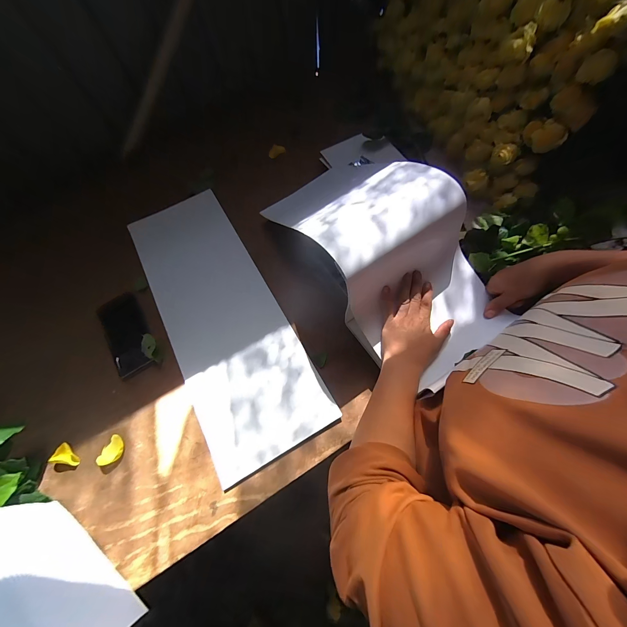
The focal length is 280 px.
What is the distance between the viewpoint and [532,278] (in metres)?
0.39

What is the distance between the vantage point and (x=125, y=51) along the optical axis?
28.83 inches

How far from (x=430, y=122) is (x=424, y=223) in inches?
17.46

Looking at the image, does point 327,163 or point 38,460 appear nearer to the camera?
point 38,460

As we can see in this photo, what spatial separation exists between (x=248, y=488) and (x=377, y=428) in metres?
0.26

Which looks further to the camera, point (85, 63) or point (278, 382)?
point (85, 63)

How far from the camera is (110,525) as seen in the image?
40.8 centimetres

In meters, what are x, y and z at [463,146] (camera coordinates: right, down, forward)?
(0.318, -0.354, 0.587)

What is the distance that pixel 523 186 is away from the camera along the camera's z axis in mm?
535

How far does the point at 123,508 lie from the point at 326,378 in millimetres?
364

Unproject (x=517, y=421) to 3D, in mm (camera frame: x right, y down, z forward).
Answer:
(127, 67, 171)

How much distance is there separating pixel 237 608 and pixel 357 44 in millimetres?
1844

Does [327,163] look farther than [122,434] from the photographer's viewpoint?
Yes

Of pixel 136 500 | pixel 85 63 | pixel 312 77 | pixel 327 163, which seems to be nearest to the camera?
pixel 136 500

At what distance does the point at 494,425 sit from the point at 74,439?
59.8 centimetres

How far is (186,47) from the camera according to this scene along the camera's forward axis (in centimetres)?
77.9

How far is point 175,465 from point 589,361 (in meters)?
0.52

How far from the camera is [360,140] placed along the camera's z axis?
2.128 ft

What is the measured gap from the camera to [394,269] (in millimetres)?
420

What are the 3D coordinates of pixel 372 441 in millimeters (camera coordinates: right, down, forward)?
(58, 126, 272)

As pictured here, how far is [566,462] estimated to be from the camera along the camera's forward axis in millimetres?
143

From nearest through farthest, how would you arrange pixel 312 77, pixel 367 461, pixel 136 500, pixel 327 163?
pixel 367 461, pixel 136 500, pixel 327 163, pixel 312 77

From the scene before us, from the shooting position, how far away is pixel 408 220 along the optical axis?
36.9 centimetres
